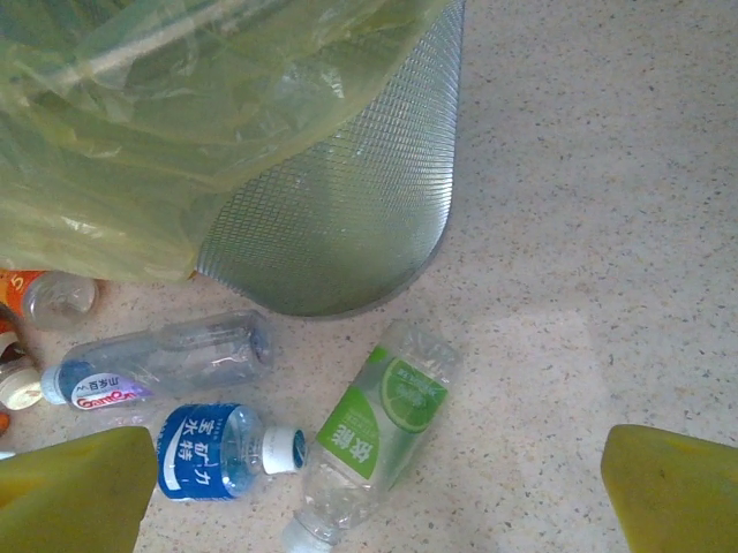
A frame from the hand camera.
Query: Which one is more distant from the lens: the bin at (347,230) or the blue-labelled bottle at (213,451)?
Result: The blue-labelled bottle
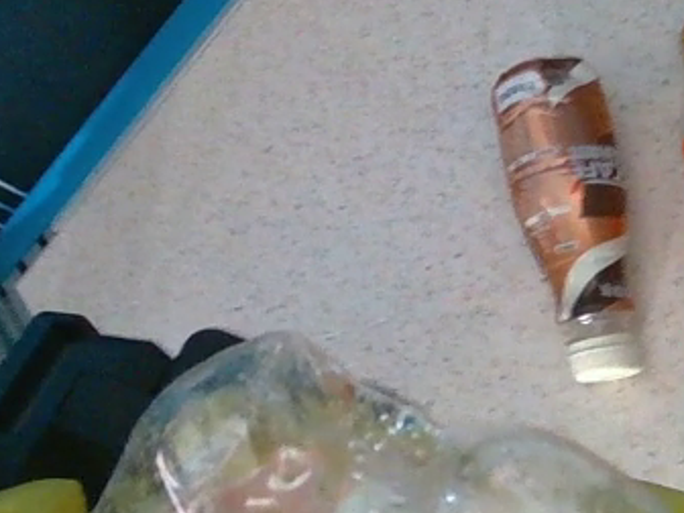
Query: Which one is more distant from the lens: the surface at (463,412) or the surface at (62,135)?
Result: The surface at (62,135)
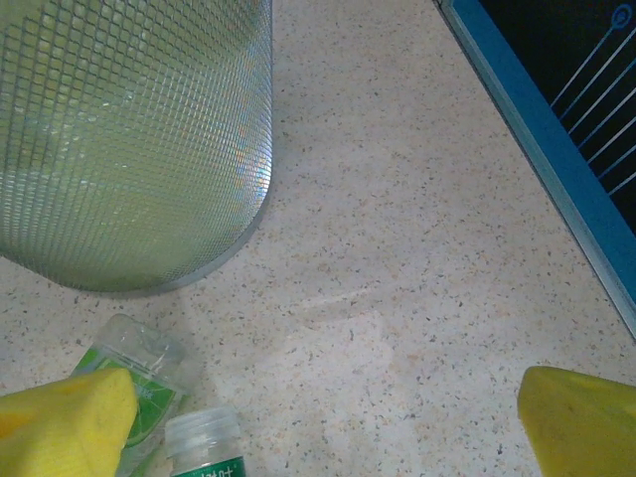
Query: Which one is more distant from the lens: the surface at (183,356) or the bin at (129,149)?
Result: The surface at (183,356)
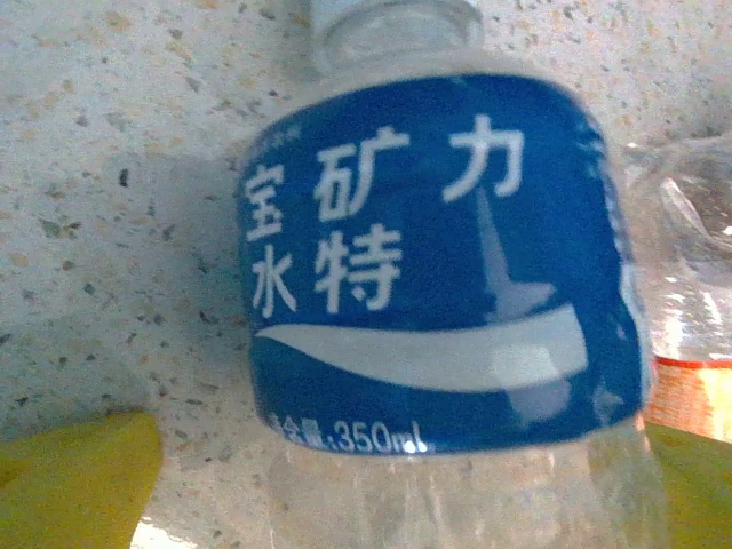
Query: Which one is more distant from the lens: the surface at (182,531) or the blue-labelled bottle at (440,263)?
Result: The surface at (182,531)
